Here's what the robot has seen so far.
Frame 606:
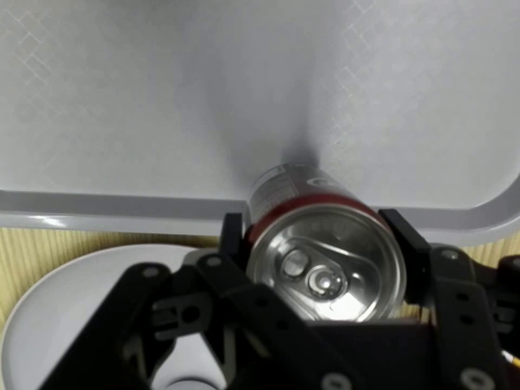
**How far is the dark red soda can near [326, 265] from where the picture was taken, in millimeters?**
~146 millimetres

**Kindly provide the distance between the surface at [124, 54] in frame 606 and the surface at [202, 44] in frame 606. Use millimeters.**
~46 millimetres

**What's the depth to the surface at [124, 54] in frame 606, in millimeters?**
~229 millimetres

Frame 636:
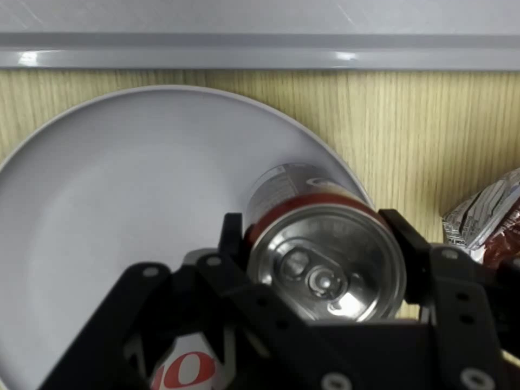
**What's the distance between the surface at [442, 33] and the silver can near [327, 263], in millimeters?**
~164 millimetres

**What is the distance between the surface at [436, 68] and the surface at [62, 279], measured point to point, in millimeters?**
~257 millimetres

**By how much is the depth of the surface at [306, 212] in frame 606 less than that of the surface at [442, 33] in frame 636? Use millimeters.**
84 millimetres

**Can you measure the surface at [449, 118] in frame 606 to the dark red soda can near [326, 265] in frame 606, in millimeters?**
~160 millimetres

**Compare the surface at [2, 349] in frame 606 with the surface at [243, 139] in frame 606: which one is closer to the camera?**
The surface at [243, 139] in frame 606

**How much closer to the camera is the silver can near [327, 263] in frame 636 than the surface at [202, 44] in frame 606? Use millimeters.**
83 millimetres

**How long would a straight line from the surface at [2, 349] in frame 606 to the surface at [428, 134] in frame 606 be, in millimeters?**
~341 millimetres

